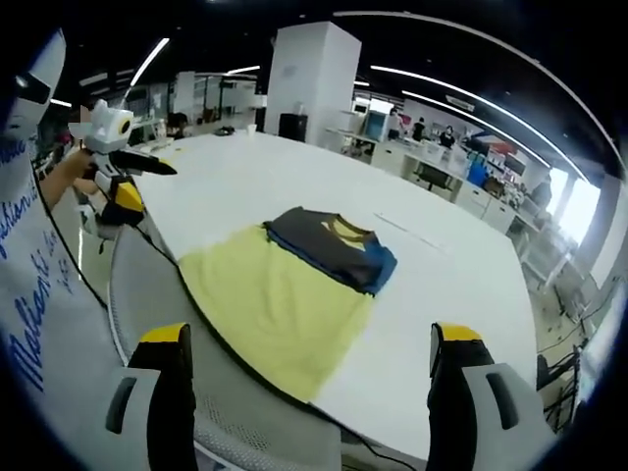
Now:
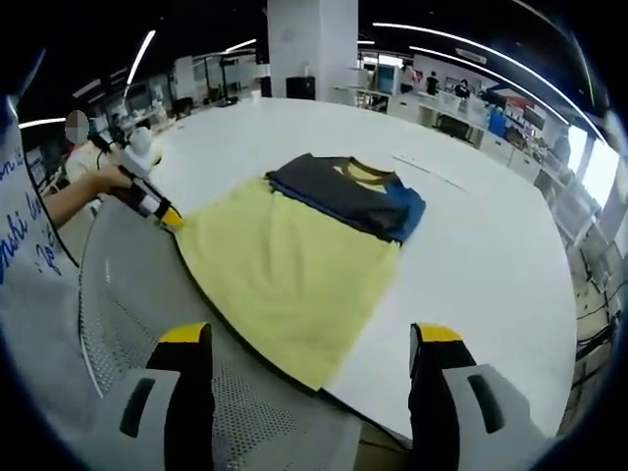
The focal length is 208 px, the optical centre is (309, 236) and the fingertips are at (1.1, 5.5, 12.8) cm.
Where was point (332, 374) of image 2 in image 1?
[316, 390]
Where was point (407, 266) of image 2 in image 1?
[379, 315]
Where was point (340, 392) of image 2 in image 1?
[323, 405]
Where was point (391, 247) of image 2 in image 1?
[365, 299]
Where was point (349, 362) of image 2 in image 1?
[331, 382]
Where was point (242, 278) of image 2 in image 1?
[245, 315]
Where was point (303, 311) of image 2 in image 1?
[295, 344]
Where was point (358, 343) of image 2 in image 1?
[339, 370]
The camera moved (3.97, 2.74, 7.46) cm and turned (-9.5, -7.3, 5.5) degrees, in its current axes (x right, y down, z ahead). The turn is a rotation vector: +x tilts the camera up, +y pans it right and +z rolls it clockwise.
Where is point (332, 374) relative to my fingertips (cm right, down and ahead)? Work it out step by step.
Match in image 1: (316, 390)
Lens distortion: too large to triangulate
Depth by eye ~ 18.9 cm
Right of the camera ~ 2.4 cm
Down from the camera ~ 14.9 cm
Offset = (right, down, depth) - fingertips = (2.4, 14.9, 18.9) - (1.1, 5.5, 12.8) = (1.3, 9.4, 6.1) cm
Between the fingers? no
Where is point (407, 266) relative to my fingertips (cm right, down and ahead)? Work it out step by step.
Match in image 1: (379, 315)
Lens distortion: small
Corrected for the turn = (379, 315) rotated by (9.5, 7.3, -5.5) degrees = (412, 272)
Parallax in y = 272 - 266 = 6 px, too small to triangulate
Depth by eye ~ 28.9 cm
Right of the camera ~ 14.8 cm
Down from the camera ~ 4.5 cm
Offset = (right, down, depth) - fingertips = (14.8, 4.5, 28.9) - (1.1, 5.5, 12.8) = (13.7, -1.0, 16.1) cm
Between the fingers? no
